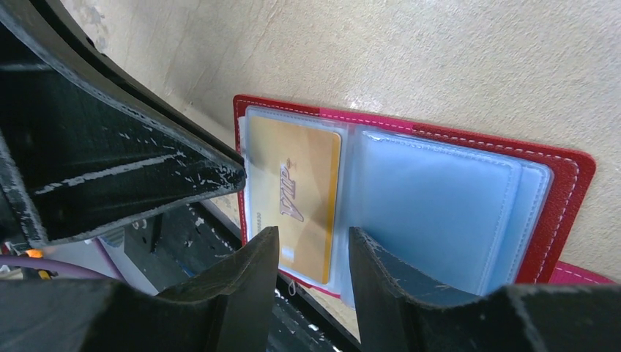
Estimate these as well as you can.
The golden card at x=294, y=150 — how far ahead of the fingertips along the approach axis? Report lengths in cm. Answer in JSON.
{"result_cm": 3.5}

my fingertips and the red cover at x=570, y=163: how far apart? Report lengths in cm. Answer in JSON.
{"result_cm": 10.1}

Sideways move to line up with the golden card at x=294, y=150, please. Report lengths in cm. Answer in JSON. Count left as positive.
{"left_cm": 0.9}

